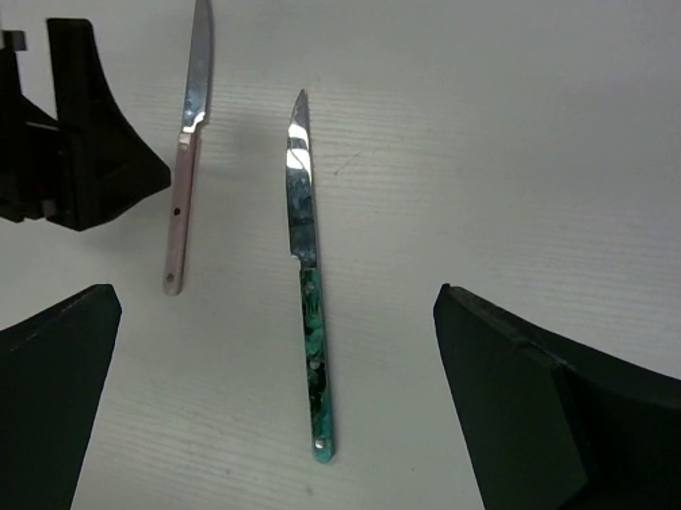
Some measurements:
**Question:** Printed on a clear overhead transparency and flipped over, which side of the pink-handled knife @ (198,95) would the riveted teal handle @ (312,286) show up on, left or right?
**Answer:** left

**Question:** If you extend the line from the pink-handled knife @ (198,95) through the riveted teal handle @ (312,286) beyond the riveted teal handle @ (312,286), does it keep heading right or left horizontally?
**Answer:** right

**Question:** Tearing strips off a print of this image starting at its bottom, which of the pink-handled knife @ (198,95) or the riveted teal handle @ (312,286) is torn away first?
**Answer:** the riveted teal handle

